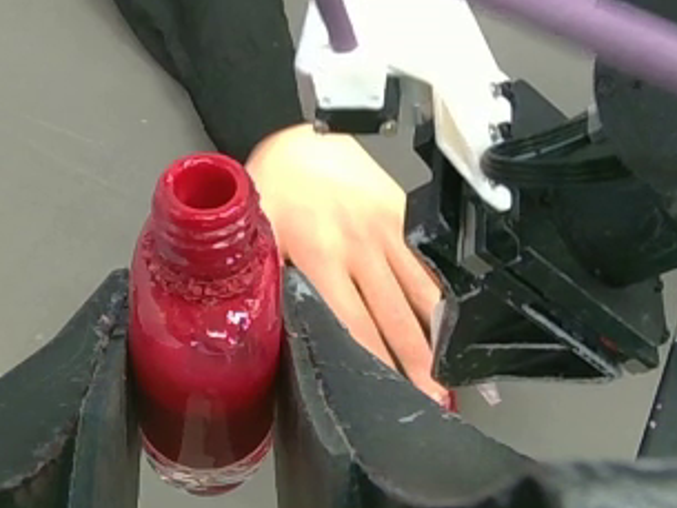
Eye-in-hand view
Which of these two is further from the camera: the point at <420, 254>, the open bottle at <203, 356>? Return JSON. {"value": "point at <420, 254>"}
Give me the depth of the point at <631, 131>. Report lengths in cm. Return JSON. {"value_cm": 19.4}
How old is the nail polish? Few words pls Can't tell from the photo.
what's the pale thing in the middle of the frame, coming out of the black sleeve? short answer A hand, fingers extended
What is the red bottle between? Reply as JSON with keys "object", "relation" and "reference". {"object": "red bottle", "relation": "between", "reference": "black gripper fingers"}
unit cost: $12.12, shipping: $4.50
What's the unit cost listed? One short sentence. The unit cost is $12.12.
